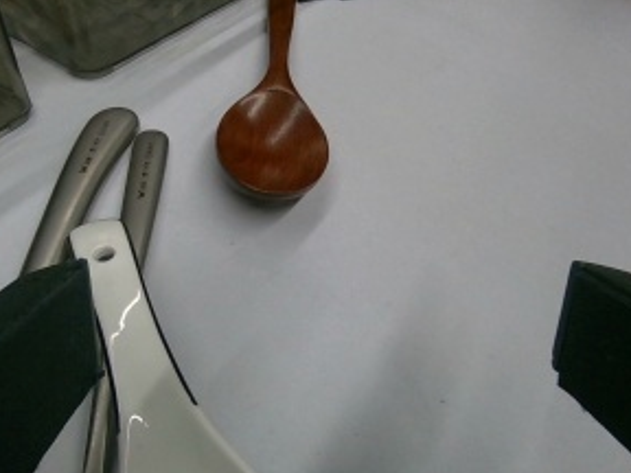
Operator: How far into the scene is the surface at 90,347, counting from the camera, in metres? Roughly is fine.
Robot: Around 0.08 metres.
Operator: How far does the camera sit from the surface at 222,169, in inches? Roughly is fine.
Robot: I'd estimate 7 inches.
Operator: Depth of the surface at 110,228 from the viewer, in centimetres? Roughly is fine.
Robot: Somewhere near 14 centimetres.
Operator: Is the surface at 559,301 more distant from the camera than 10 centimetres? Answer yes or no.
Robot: yes
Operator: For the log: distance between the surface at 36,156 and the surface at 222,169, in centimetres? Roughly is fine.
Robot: It comes to 7 centimetres.
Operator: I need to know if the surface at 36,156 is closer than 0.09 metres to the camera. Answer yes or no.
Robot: no
